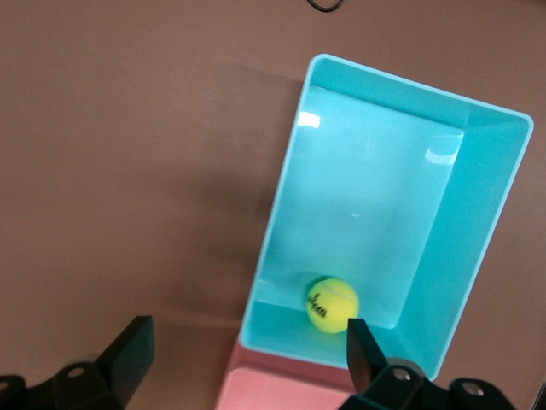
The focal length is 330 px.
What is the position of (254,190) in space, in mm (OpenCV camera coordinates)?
(-27, -21, 432)

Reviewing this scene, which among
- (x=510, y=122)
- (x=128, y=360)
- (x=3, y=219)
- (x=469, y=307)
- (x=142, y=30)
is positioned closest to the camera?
(x=128, y=360)

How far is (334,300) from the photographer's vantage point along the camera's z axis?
40.9 cm

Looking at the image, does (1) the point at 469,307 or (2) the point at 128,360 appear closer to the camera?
(2) the point at 128,360

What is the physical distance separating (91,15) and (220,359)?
1.552ft

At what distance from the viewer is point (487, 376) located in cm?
50.5

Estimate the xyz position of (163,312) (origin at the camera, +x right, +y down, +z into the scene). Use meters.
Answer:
(-0.155, 0.147, 0.457)

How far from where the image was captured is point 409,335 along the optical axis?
45.0 centimetres

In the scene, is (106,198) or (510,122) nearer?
(510,122)

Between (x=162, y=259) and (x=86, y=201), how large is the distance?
0.122 metres

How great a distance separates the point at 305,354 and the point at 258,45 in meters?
0.371

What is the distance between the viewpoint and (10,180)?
1.352 feet

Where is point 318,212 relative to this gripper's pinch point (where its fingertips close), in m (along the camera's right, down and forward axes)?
(0.069, -0.052, 0.279)

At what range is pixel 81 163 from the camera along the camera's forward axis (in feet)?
1.356

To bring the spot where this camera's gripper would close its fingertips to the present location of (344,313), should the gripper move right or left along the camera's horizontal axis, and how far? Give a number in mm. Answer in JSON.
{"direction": "right", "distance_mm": 96}

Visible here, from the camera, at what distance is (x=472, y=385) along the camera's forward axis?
0.097 m

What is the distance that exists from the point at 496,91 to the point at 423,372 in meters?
0.370

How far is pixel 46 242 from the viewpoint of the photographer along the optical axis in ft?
1.409

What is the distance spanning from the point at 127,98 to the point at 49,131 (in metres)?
0.105

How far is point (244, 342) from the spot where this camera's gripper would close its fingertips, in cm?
22.5

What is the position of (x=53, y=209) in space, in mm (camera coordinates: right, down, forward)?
(-286, 4, 422)

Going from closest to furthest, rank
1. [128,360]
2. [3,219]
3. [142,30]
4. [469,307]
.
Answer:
[128,360], [142,30], [3,219], [469,307]

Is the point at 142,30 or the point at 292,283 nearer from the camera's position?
the point at 142,30

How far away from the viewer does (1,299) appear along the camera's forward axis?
441mm

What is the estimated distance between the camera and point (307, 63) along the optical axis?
0.406 meters

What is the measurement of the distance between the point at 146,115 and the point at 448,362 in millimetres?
556

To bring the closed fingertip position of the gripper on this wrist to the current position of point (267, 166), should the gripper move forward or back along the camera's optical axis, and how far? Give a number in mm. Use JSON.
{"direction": "forward", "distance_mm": 263}
